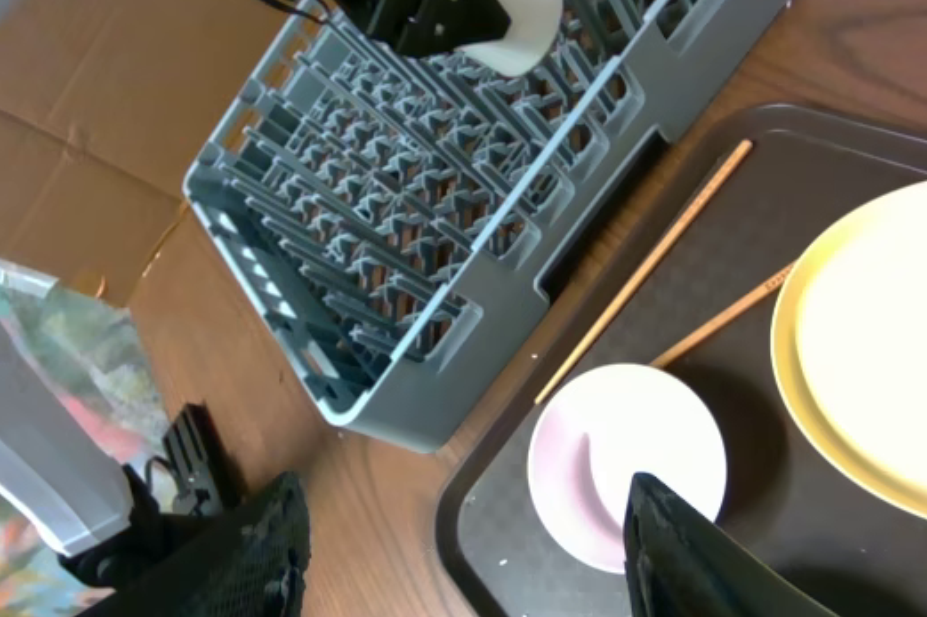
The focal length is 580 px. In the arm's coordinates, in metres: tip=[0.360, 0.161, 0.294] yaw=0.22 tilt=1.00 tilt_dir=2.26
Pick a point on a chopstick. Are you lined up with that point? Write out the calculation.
Chopstick: at (742, 148)
Going straight down, the gripper lands at: (776, 557)
Gap right in the image ~ 0.031 m (measured parallel to the ground, though from here the point appears left of the landing spot)
Gap up in the image ~ 0.264 m
Image right, in the arm's axes = (cos(yaw), sin(yaw)) = (cos(0.22), sin(0.22)) = (0.976, 0.218)
Image up, in the arm's axes = (-sin(yaw), cos(yaw)) = (-0.218, 0.976)
Move = gap right * image right + gap up * image up = 0.031 * (0.976, 0.218) + 0.264 * (-0.218, 0.976) = (-0.027, 0.264) m
Goal = tip + move = (0.360, 0.161) + (-0.027, 0.264) = (0.333, 0.425) m
Distance to move = sqrt((-0.027)**2 + 0.264**2) = 0.265 m
Lined up (within 0.02 m)? 0.265 >= 0.02, so no
